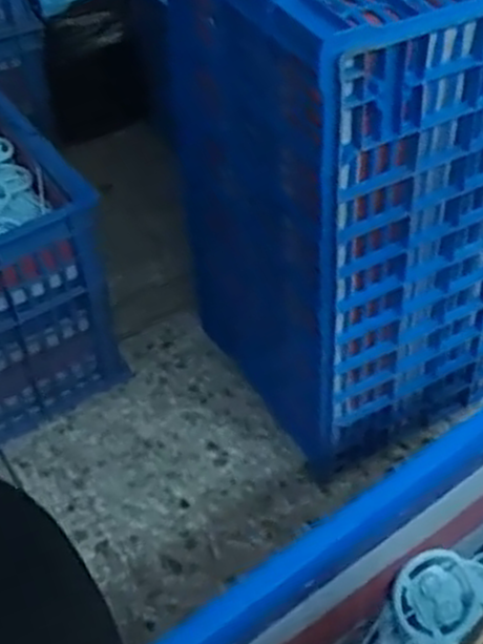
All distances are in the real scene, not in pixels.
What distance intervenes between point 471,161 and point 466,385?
507mm

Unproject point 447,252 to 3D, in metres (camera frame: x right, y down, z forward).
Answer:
(0.295, -0.098, 1.173)

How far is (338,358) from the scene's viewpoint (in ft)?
4.026

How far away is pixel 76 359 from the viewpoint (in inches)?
59.97

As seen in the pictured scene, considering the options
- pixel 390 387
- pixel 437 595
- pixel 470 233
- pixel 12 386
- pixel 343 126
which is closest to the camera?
pixel 343 126

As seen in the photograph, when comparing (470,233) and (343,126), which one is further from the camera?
(470,233)

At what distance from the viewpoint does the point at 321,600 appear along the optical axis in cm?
93.8

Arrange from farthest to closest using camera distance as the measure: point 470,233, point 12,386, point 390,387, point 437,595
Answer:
point 12,386
point 390,387
point 470,233
point 437,595

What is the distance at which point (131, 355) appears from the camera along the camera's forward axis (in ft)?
5.439

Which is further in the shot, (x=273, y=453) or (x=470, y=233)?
(x=273, y=453)

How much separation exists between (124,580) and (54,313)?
43.8cm

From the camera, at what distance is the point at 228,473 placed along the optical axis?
1505mm

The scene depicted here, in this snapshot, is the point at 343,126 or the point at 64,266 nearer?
the point at 343,126

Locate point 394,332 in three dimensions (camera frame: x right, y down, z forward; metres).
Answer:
(0.223, 0.016, 1.215)

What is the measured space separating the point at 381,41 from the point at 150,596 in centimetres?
92.8

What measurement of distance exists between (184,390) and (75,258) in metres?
0.369

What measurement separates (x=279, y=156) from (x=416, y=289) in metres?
0.273

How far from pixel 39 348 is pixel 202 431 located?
1.055ft

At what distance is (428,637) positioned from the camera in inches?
39.90

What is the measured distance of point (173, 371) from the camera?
1.646m

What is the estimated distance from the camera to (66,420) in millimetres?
1616

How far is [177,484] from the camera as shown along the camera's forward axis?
5.003ft

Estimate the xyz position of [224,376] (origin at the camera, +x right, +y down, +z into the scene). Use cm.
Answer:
(-3.2, 10.3, 164.7)
